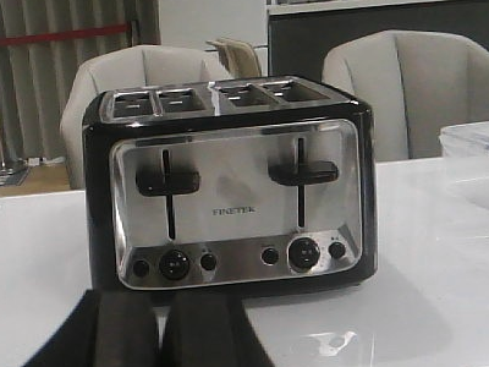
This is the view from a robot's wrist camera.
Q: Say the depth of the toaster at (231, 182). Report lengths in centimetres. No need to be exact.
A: Its depth is about 51 centimetres.
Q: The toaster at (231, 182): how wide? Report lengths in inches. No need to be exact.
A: Maybe 10 inches.
